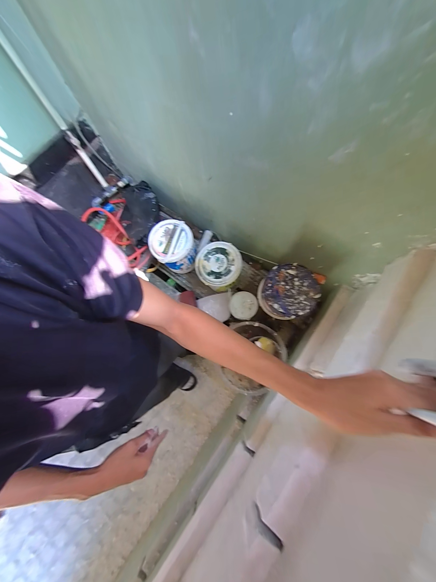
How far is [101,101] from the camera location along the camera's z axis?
0.708 metres

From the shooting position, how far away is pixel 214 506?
568mm

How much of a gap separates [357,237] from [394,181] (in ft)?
0.533

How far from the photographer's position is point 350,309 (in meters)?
0.635

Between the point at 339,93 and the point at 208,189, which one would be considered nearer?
the point at 339,93

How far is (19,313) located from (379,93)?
49.4 cm

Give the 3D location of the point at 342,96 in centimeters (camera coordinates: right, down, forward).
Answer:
(18.6, -29.1, 31.1)

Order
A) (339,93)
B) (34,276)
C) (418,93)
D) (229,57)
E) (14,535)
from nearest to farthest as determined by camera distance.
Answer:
(34,276), (418,93), (339,93), (229,57), (14,535)

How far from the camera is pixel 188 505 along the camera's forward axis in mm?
797

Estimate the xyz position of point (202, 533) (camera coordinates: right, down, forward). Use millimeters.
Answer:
(-40, 633, 544)

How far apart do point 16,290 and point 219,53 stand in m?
0.501

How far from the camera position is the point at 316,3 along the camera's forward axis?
9.99 inches

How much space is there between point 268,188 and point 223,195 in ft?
0.693

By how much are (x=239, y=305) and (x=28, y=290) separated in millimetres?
682

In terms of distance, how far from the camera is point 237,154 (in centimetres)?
51.7

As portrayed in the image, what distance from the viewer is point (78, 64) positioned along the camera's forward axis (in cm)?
63.2

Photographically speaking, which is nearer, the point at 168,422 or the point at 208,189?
the point at 208,189

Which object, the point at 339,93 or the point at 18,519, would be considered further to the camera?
the point at 18,519

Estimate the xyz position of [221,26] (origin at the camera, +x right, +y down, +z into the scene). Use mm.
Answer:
(5, -420, 330)

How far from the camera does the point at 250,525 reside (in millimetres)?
342

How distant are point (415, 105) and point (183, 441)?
167.5 cm

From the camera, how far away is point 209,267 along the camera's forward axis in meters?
0.817

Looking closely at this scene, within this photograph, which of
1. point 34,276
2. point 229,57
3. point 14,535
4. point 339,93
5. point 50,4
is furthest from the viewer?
point 14,535
